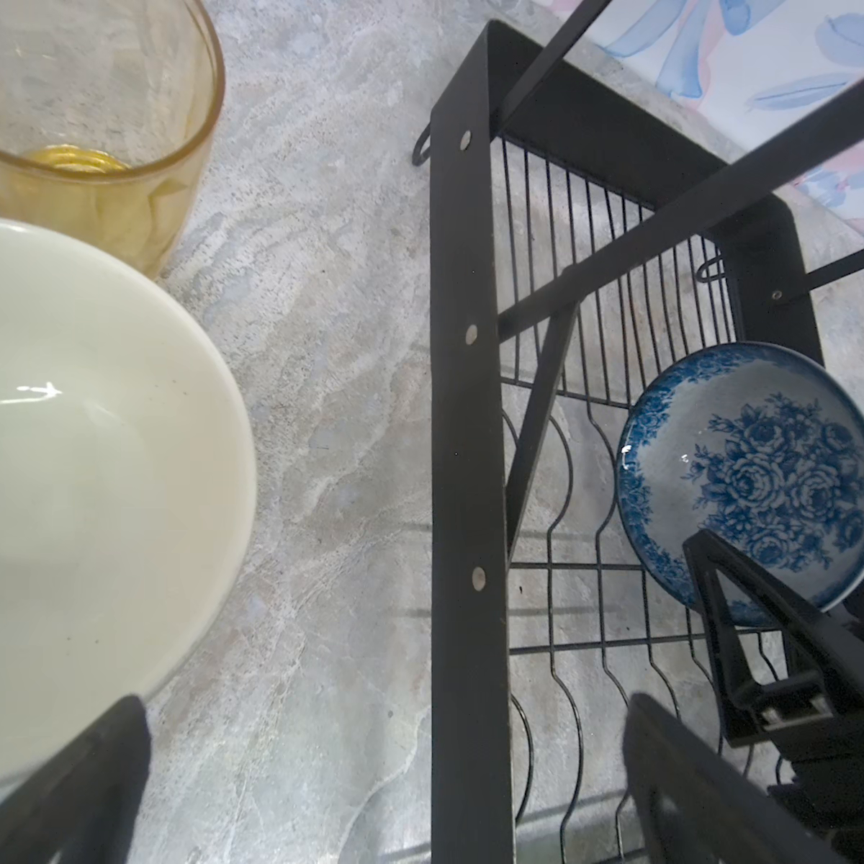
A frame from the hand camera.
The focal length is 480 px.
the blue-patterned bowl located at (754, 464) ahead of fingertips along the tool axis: 14.2 centimetres.
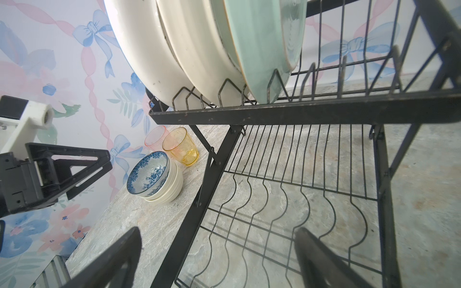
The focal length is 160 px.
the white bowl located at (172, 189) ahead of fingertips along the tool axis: 24.2 centimetres.
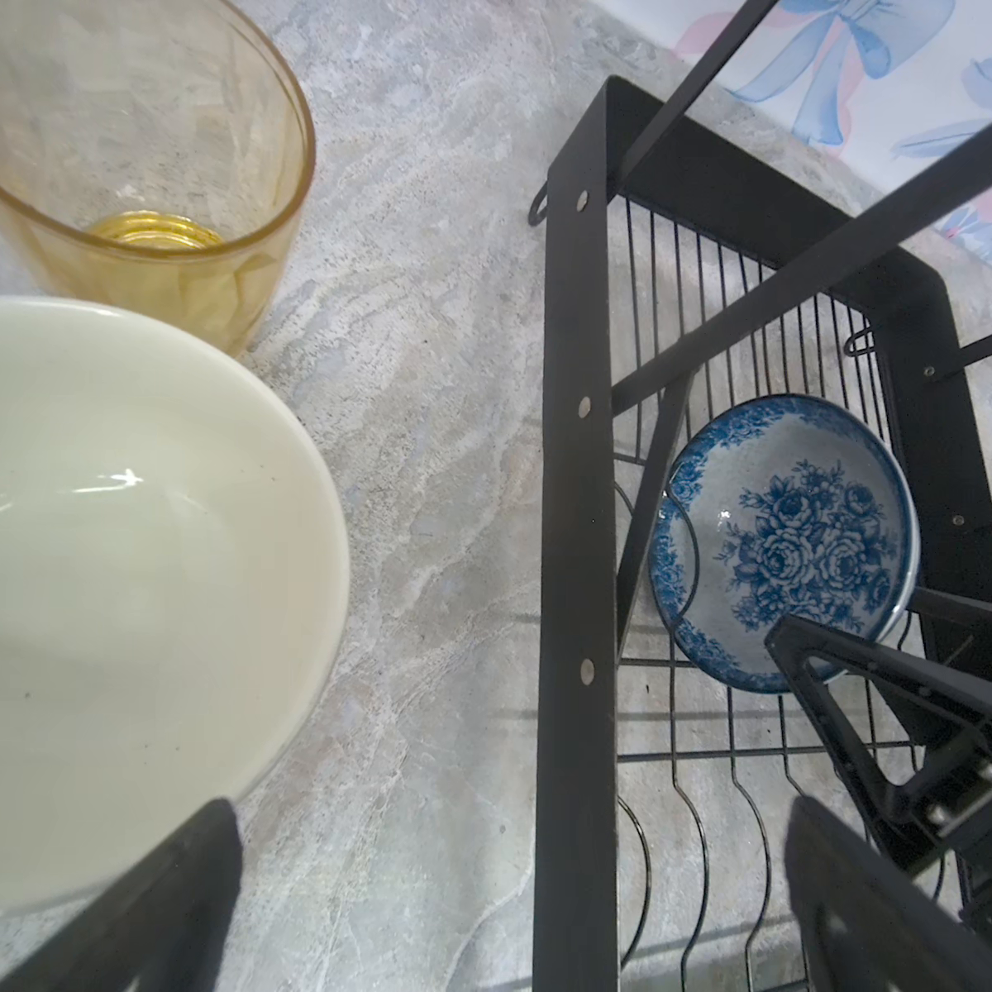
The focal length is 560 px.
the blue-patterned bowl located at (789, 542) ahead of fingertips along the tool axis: 15.4 centimetres.
